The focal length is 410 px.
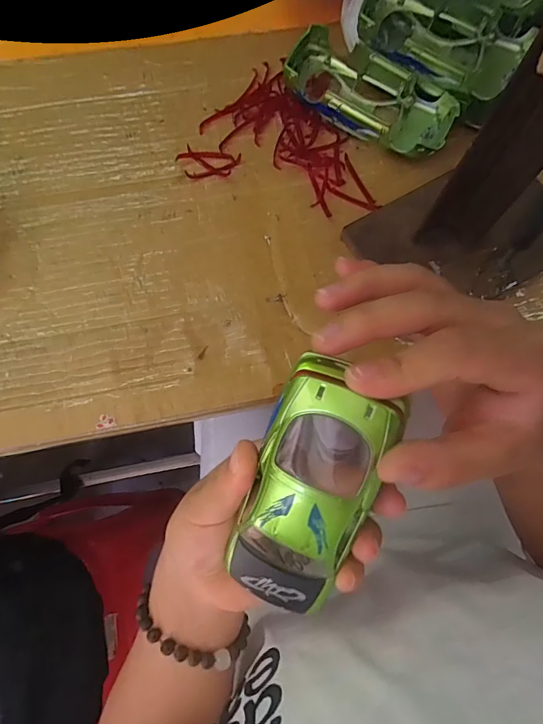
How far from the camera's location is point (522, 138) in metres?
0.213

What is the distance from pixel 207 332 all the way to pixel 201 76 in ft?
0.731

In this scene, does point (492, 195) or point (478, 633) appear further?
point (492, 195)

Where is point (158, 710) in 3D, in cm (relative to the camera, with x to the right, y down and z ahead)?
(-6.8, 20.9, 24.7)

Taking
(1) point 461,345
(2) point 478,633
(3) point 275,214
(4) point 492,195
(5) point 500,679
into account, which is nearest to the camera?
(1) point 461,345

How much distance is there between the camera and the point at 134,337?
0.283 m

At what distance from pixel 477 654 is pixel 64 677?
489mm

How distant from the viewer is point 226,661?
0.240 metres

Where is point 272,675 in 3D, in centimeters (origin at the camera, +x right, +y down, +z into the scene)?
(0.1, 16.1, 21.2)

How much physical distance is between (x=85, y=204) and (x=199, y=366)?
0.152 meters

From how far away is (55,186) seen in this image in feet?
1.020

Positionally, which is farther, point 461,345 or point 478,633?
point 478,633

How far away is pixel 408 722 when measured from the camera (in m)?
0.174

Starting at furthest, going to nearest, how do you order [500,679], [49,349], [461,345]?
[49,349] > [500,679] > [461,345]

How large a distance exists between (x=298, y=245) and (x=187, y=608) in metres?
0.246

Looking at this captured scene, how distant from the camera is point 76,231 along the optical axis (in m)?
0.301

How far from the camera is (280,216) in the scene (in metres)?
0.311

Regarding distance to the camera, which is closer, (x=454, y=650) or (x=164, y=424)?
(x=454, y=650)

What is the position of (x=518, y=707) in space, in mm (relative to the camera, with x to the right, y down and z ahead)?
(102, 142, 170)

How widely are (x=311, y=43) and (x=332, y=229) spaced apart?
0.487ft

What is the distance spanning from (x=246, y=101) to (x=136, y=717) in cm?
44.0

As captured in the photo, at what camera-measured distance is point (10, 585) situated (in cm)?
47.9

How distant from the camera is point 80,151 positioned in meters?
0.318
